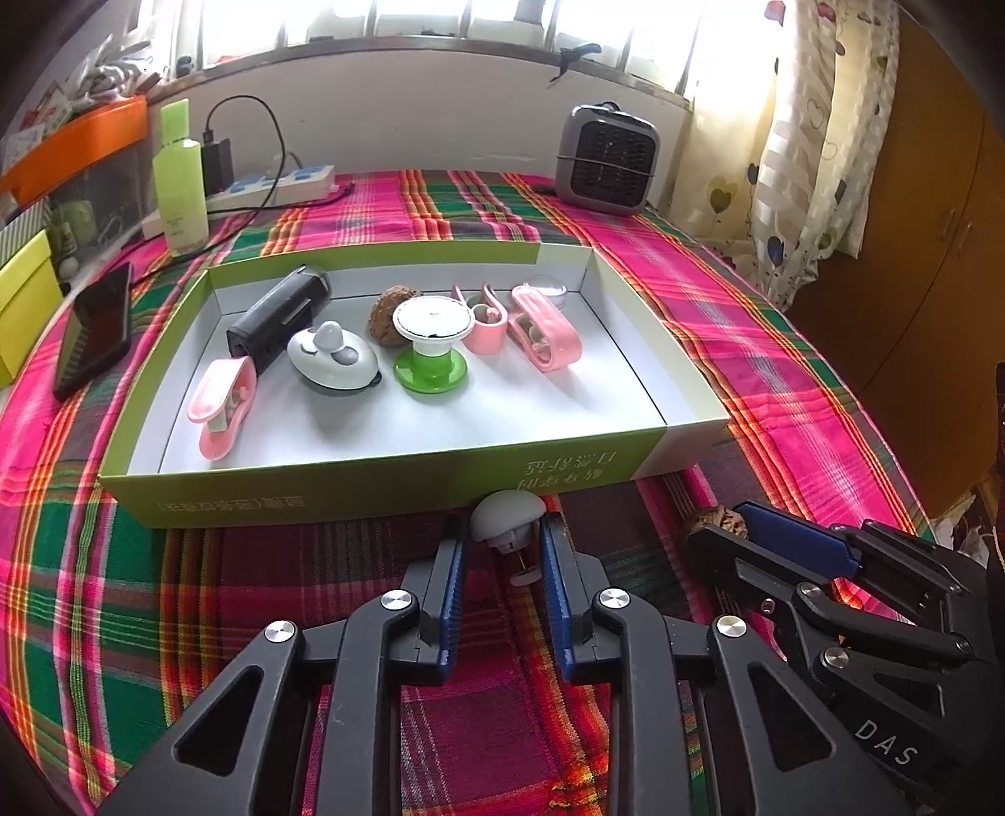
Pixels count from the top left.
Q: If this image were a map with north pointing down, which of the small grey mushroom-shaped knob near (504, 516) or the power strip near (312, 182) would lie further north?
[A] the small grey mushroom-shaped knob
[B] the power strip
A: A
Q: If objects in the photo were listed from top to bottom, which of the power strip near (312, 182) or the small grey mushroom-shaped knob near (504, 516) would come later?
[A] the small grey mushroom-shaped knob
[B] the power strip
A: A
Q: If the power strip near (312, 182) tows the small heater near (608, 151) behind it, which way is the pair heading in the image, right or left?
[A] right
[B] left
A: B
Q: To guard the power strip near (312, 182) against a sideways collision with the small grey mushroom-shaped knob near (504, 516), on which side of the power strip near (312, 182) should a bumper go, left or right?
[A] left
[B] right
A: B
